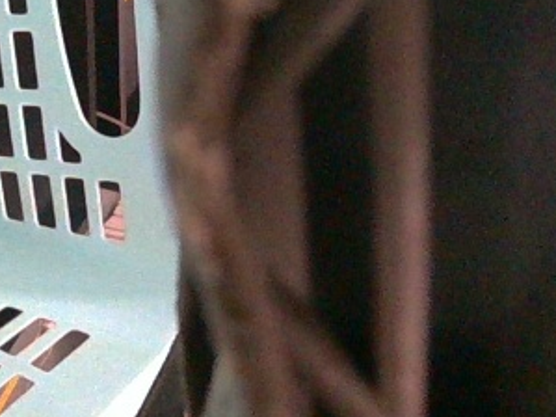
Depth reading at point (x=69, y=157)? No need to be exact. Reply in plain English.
That's 26 centimetres.
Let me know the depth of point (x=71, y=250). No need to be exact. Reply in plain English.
Its depth is about 27 centimetres.
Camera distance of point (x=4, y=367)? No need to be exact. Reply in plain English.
Its depth is about 23 centimetres.
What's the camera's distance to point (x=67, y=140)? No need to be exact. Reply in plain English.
Its depth is about 25 centimetres.
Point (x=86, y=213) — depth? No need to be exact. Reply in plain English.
I'd estimate 26 centimetres.
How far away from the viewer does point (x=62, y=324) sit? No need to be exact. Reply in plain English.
Somewhere near 25 centimetres.
